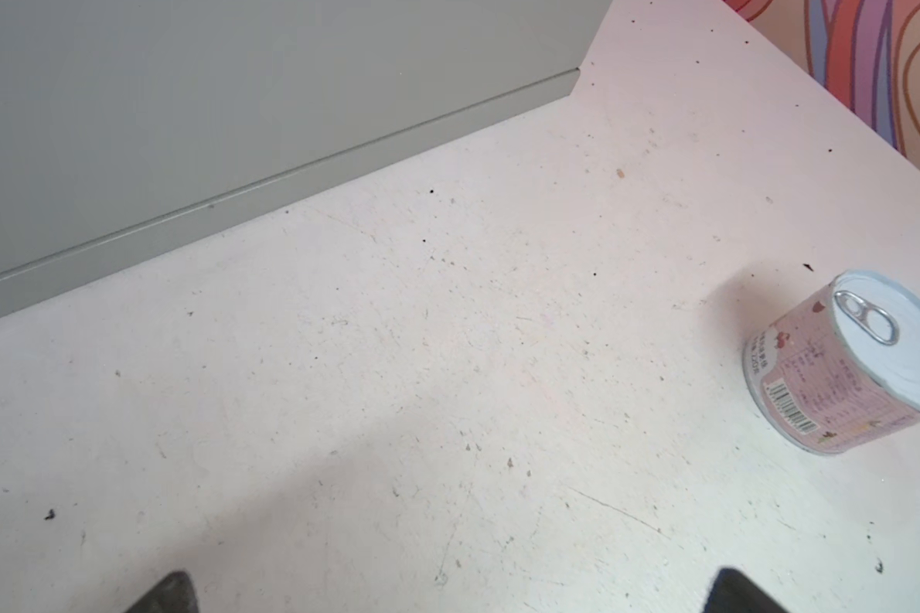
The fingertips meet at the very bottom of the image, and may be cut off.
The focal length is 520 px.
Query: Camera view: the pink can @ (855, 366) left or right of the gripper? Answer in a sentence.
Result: Relative to the end effector, the pink can @ (855, 366) falls on the right.
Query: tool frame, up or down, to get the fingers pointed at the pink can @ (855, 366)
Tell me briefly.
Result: You'd move down.
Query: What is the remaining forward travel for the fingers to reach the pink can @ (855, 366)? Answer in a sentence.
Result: To be level with the pink can @ (855, 366), the gripper must still advance 14.1cm.
